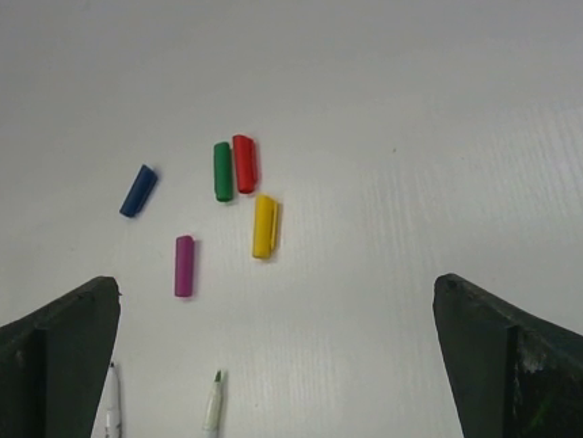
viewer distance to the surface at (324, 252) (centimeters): 33
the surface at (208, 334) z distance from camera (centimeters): 35
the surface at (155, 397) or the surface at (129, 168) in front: surface at (155, 397)
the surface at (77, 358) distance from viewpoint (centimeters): 12
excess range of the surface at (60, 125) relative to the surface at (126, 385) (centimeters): 11
